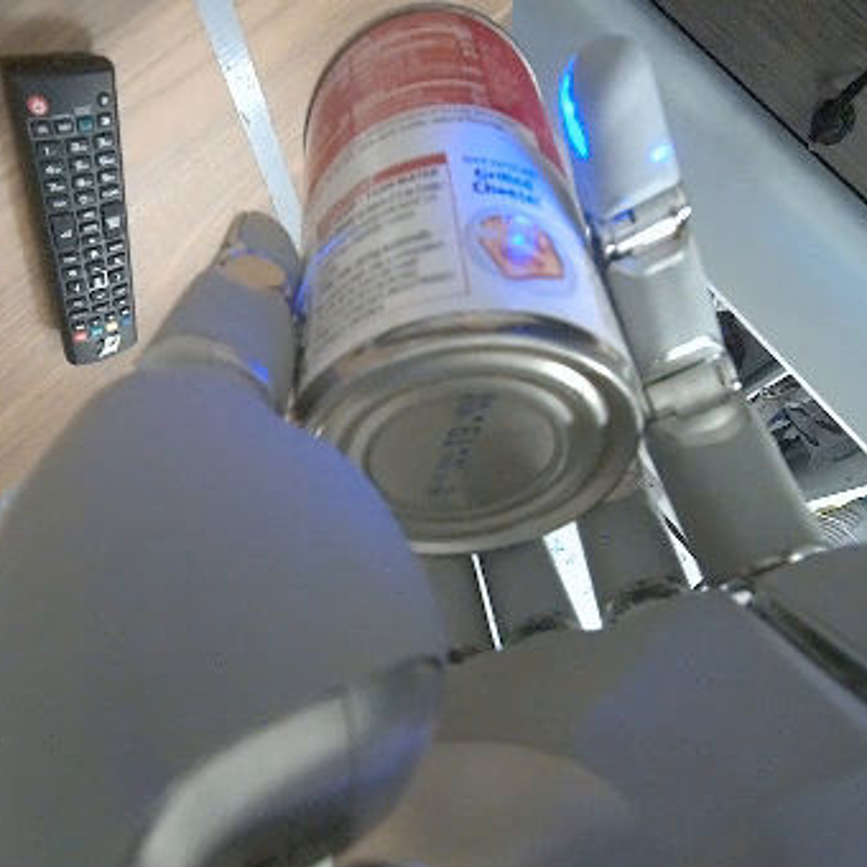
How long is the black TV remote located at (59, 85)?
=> 6.3 inches
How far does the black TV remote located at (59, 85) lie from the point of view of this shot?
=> 9.8 inches
